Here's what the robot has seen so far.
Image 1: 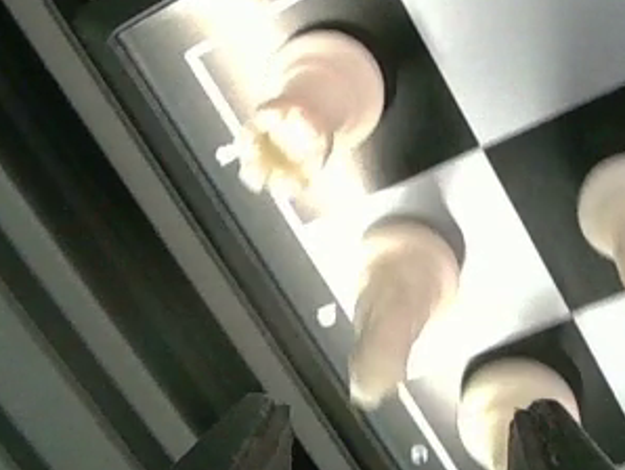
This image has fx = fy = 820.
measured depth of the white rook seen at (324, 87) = 10.9 cm
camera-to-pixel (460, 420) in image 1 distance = 13.7 cm
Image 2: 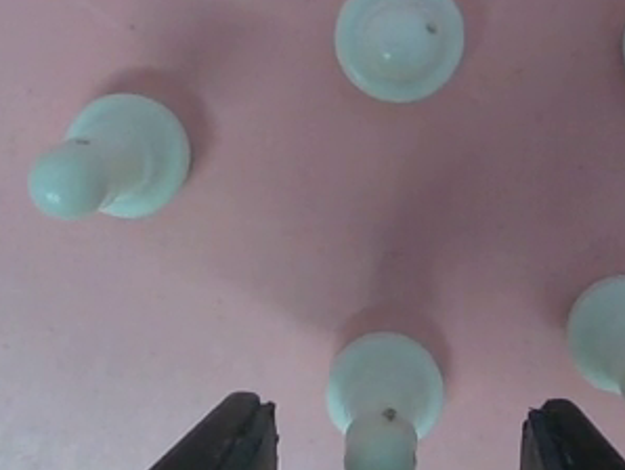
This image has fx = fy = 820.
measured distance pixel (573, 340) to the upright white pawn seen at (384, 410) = 2.7 cm
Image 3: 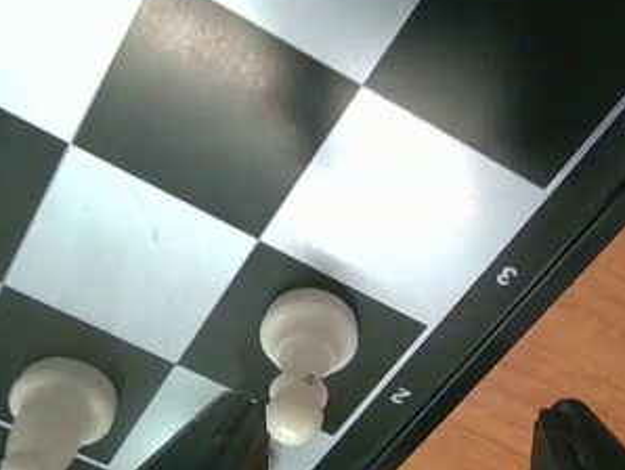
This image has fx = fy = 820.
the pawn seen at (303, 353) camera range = 13.1 cm
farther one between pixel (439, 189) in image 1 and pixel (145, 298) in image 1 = pixel (145, 298) in image 1
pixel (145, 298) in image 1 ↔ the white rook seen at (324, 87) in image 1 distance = 8.7 cm
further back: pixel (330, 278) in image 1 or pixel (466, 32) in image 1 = pixel (330, 278) in image 1
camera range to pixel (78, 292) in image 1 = 17.4 cm
